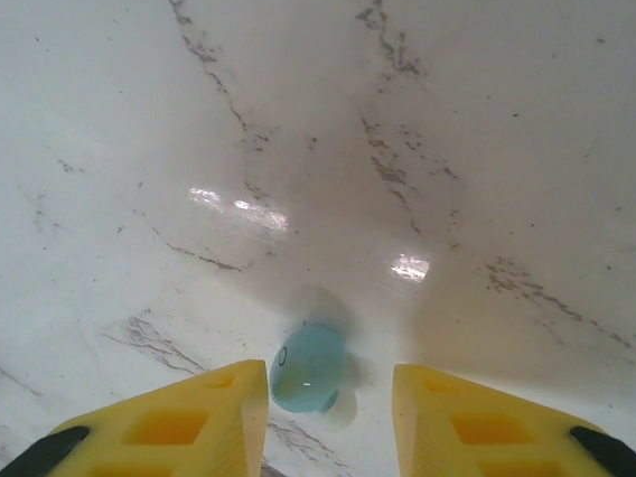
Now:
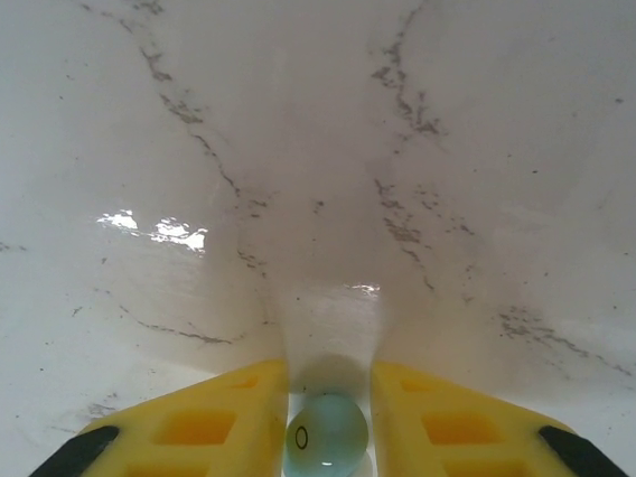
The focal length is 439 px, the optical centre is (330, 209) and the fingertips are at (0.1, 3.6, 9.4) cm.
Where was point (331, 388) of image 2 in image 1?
[322, 321]
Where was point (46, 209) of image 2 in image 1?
[98, 137]
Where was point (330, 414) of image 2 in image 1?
[316, 343]
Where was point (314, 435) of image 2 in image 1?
[295, 356]
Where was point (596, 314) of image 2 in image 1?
[588, 274]
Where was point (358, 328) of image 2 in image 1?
[351, 267]
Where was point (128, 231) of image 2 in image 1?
[158, 159]
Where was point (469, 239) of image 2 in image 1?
[453, 182]
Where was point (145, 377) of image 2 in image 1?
[171, 297]
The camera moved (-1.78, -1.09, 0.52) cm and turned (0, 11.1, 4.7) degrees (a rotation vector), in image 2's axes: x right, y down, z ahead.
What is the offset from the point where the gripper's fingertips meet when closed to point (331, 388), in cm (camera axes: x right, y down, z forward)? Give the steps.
Same point in image 1: (322, 321)
Lens distortion: small
With the camera's turn undone = (322, 321) rotated by (0, -11.1, -4.7) degrees = (245, 327)
Shift in x = 245 - 331 = -86 px
Pixels from centre = 245 - 330 = -85 px
Depth = (focal length × move right - pixels from centre × move ahead) / shift = (439 × (-1.78) - (-85) × 0.52) / (-86) = (-781.42 - (-44.2)) / (-86) = -737.22 / (-86) = 8.6 cm
Right of the camera = (x - centre x) × depth / focal length = (331 - 330) × 8.6 / 439 = 0.0 cm
Down from the camera = (y - centre y) × depth / focal length = (388 - 209) × 8.6 / 439 = 3.5 cm
From the fingertips = (right, down, depth) - fingertips = (0.0, 3.5, 8.6) - (0.1, 3.6, 9.4) = (-0.1, -0.1, -0.8) cm
Between the fingers? yes
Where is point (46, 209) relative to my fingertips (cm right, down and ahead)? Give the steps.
Same point in image 1: (98, 137)
Lens distortion: small
With the camera's turn undone = (98, 137) rotated by (0, -11.1, -4.7) degrees = (-31, 153)
Shift in x = -31 - 46 = -77 px
Pixels from centre = -31 - 330 = -361 px
Depth = (focal length × move right - pixels from centre × move ahead) / shift = (439 × (-1.78) - (-361) × 0.52) / (-77) = (-781.42 - (-187.72)) / (-77) = -593.7 / (-77) = 7.7 cm
Right of the camera = (x - centre x) × depth / focal length = (46 - 330) × 7.7 / 439 = -5.0 cm
Down from the camera = (y - centre y) × depth / focal length = (209 - 209) × 7.7 / 439 = 0.0 cm
From the fingertips = (right, down, depth) - fingertips = (-5.0, 0.0, 7.7) - (0.1, 3.6, 9.4) = (-5.1, -3.6, -1.7) cm
Between the fingers? no
